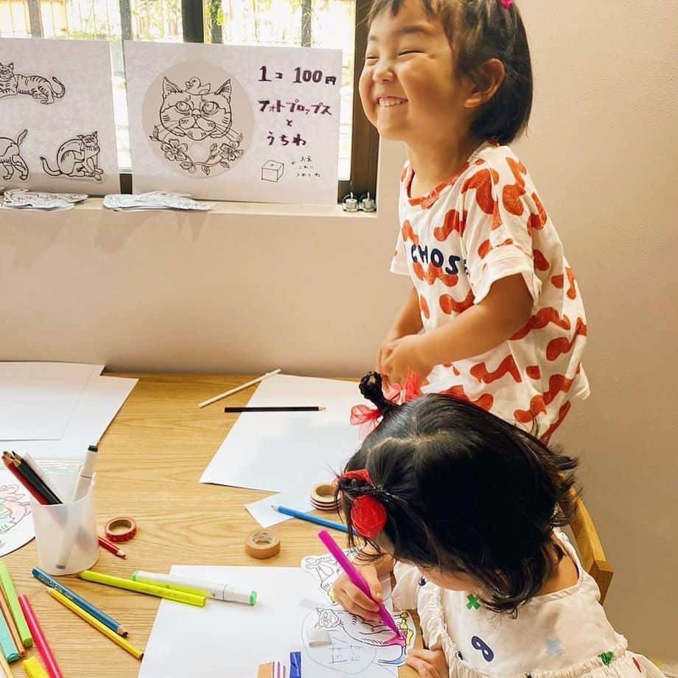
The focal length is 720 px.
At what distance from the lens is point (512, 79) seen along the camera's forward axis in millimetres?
882

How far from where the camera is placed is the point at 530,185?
0.91 meters

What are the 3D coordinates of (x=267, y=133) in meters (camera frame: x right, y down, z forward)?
(-0.13, -0.37, 1.28)

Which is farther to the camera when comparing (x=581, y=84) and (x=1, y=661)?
(x=581, y=84)

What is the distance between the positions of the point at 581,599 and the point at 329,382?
66cm

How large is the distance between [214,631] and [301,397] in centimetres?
55

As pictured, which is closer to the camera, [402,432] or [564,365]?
[402,432]

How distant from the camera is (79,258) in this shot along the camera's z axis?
1.28 metres

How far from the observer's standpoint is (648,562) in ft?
5.05

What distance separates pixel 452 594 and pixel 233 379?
64 centimetres

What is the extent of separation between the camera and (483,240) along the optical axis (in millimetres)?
871

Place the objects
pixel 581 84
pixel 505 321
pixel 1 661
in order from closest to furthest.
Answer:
pixel 1 661 < pixel 505 321 < pixel 581 84

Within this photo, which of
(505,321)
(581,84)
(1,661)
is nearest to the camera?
(1,661)

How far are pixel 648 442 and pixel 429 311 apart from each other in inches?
27.0

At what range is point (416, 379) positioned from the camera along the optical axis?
85 cm

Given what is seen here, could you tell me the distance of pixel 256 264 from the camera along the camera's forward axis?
129cm

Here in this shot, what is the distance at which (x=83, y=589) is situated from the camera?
798mm

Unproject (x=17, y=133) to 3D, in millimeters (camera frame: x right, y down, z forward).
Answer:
(-581, -372, 1292)

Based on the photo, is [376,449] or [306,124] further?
[306,124]

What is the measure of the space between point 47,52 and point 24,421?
2.09 ft

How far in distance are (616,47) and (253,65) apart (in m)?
0.61

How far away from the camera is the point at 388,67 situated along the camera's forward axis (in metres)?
0.91

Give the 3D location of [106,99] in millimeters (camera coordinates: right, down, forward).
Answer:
(-411, -423, 1264)
